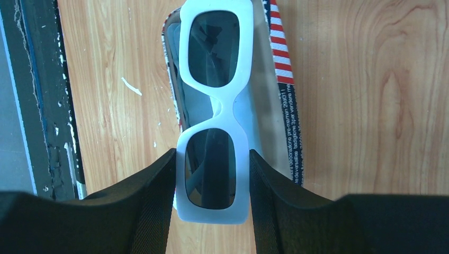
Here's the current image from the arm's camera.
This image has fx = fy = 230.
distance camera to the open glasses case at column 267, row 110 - 0.148 m
